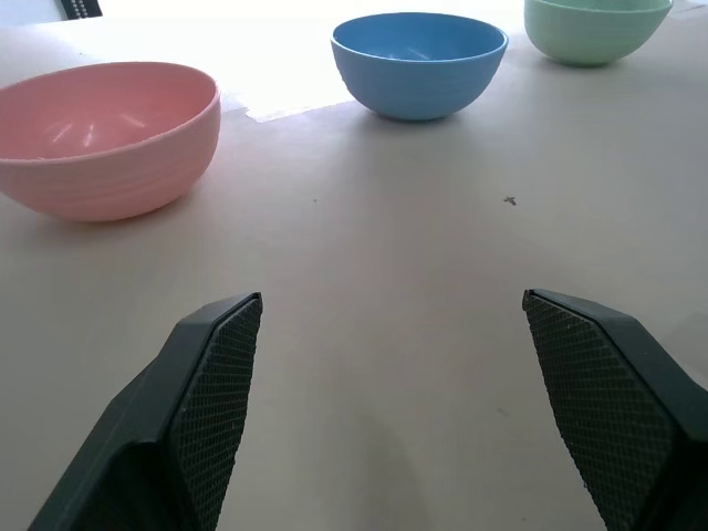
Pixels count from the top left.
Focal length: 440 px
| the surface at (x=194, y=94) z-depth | 273 millimeters |
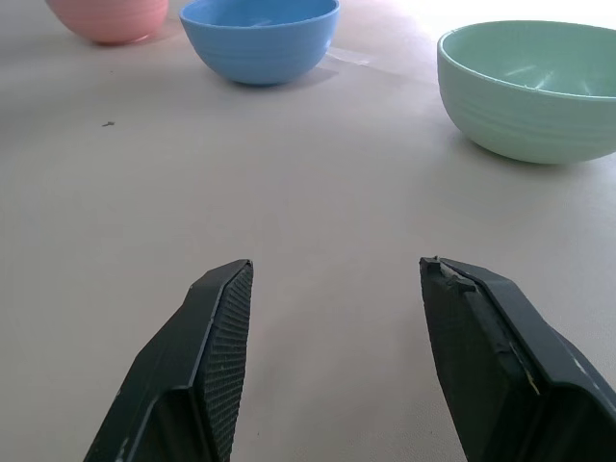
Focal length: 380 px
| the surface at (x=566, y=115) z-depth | 188 millimeters |
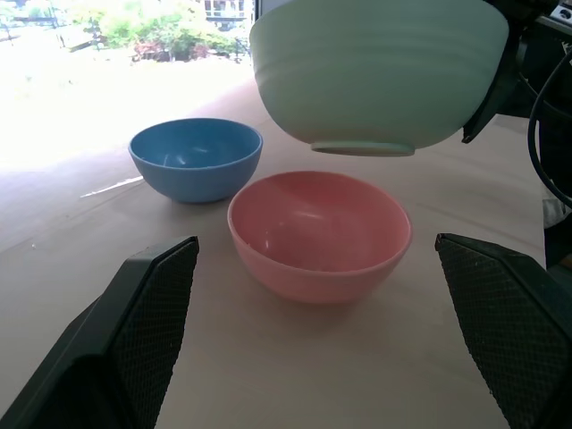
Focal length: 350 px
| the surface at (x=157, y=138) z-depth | 377 millimeters |
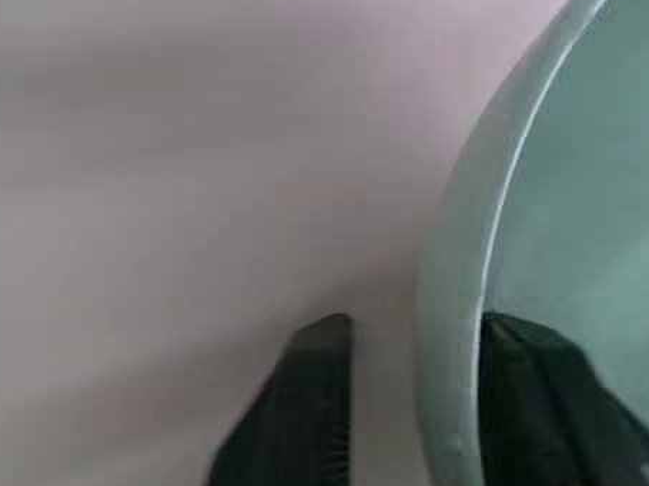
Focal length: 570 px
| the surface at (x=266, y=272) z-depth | 102 millimeters |
